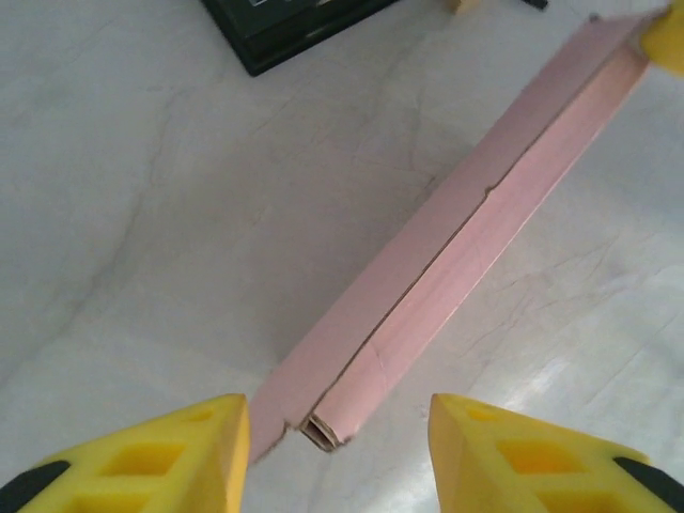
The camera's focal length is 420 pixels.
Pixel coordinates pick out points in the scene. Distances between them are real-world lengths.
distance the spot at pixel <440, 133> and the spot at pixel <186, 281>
8.0 in.

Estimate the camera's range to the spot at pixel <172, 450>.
2.7 in.

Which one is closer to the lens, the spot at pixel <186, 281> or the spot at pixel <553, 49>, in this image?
The spot at pixel <186, 281>.

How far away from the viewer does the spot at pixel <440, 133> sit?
11.8 in.

